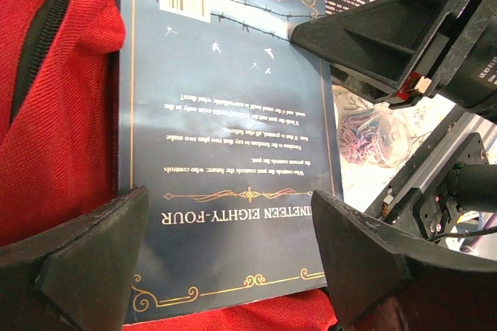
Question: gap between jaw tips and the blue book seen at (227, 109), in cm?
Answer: The blue book seen at (227, 109) is 6 cm away.

